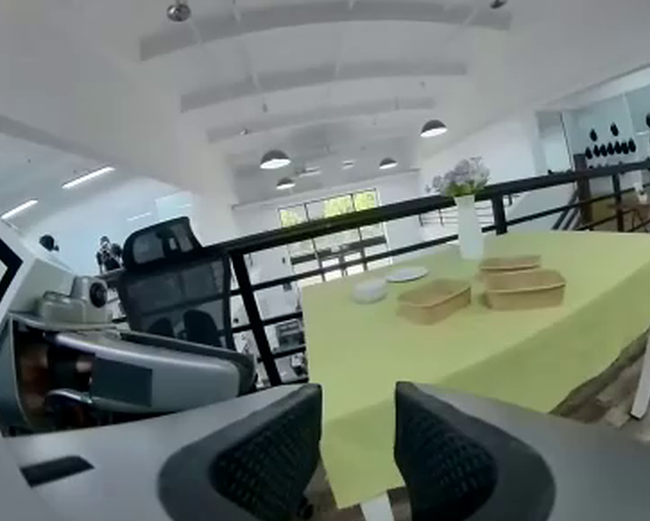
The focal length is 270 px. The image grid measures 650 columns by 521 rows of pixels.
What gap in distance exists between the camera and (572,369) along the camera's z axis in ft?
1.270

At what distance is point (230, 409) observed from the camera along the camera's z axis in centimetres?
7.9

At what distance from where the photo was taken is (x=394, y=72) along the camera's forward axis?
4175 mm

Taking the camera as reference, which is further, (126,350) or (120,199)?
(120,199)

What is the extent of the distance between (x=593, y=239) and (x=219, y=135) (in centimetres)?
573.3

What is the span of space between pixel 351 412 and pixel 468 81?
6327mm

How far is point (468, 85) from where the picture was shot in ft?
14.609

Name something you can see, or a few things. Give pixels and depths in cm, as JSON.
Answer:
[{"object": "vase", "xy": [466, 224], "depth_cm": 90.5}]

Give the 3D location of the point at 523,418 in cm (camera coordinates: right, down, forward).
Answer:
(5.8, 4.8, 6.2)

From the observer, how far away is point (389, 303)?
692mm

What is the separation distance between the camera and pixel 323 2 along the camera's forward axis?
8.590 ft

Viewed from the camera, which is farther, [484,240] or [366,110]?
[366,110]

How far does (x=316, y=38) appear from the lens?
323.6 cm

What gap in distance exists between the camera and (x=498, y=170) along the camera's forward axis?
4.781 meters

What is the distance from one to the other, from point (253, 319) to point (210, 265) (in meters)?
0.359

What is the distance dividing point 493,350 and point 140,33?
4.281 m

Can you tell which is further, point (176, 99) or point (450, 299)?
point (176, 99)

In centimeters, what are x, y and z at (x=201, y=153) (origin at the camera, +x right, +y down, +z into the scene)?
(-248.1, -209.4, 497.0)
